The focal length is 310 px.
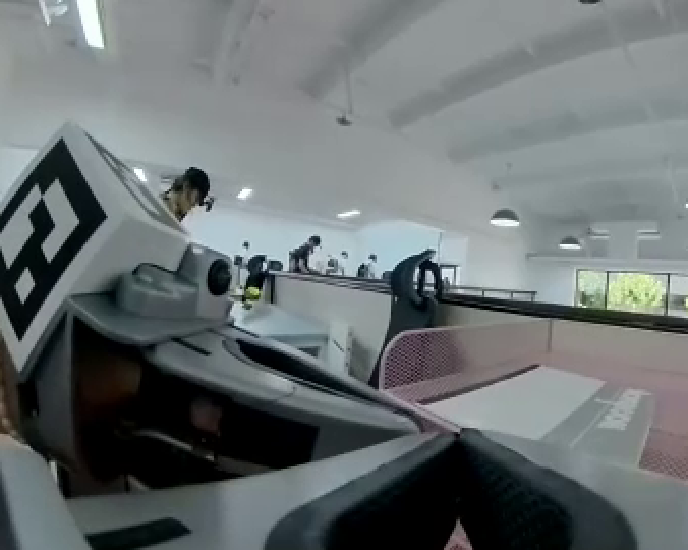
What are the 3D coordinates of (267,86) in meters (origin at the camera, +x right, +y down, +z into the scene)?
(-1.171, -2.493, 4.012)

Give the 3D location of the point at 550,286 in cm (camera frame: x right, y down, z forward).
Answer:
(351.8, 20.0, 448.0)

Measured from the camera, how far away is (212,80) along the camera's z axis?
152.86 inches

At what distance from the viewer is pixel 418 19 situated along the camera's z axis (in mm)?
2389

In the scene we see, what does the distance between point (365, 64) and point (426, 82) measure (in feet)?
2.561

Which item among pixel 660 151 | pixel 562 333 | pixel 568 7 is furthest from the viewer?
pixel 660 151

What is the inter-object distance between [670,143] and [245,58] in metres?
5.386

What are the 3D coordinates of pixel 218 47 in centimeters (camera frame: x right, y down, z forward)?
(-162.6, -253.1, 324.1)

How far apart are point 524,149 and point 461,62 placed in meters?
1.686

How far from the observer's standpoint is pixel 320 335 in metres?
1.486

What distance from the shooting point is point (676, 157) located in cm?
228.8

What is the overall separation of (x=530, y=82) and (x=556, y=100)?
0.424 metres

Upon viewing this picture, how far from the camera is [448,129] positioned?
4.065 metres

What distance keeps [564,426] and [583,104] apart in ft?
13.406

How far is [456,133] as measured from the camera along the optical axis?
4.065m

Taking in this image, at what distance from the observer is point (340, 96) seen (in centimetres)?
389.8

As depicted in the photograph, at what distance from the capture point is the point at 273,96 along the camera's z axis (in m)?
4.086

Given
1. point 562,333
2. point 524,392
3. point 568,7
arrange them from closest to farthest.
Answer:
point 524,392 → point 562,333 → point 568,7

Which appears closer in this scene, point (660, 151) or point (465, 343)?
point (465, 343)

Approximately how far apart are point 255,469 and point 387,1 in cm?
339.0

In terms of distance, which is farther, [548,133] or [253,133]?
[253,133]

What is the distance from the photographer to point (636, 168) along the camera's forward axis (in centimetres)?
281.7

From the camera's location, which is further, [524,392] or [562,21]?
[562,21]
